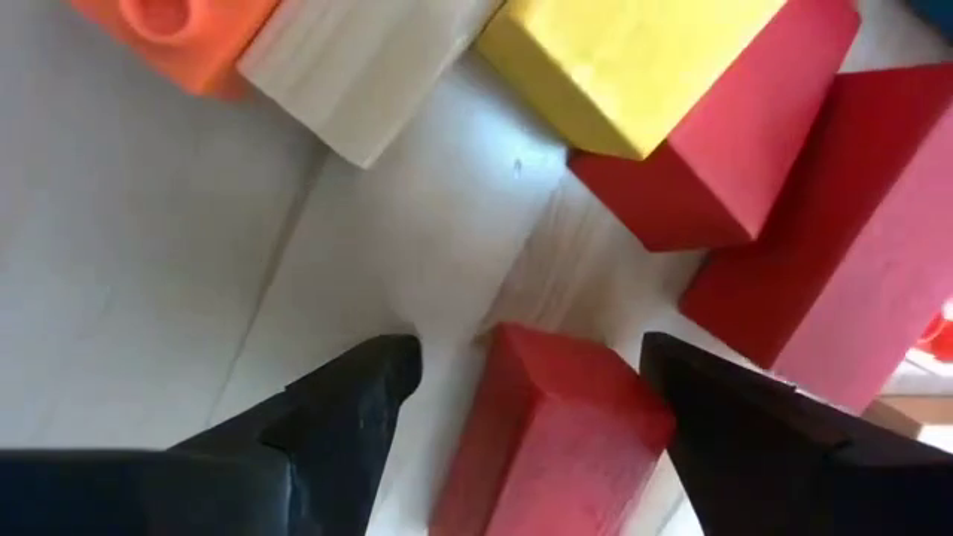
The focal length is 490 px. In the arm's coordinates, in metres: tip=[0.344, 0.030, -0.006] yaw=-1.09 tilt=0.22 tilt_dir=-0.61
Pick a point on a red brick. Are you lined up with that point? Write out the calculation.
Red brick: pixel (554, 432)
Going straight down, the gripper lands at: (529, 354)
Offset right in the image ≈ -0.005 m (as if seen from straight overhead; perspective puts the point's pixel right of the landing spot)
Offset up in the image ≈ -0.002 m
Image right, in the arm's axes = (cos(yaw), sin(yaw)) = (cos(-1.09), sin(-1.09)) = (0.462, -0.887)
Image up, in the arm's axes = (-sin(yaw), cos(yaw)) = (0.887, 0.462)
Move = offset right × image right + offset up × image up = -0.005 × (0.462, -0.887) + (-0.002) × (0.887, 0.462) = (-0.004, 0.004) m
New position = tip + move = (0.344, 0.030) + (-0.004, 0.004) = (0.340, 0.034) m
Distance to move = √((-0.004)² + 0.004²) = 0.006 m
Lined up (within 0.02 m)? 0.006 < 0.02, so yes
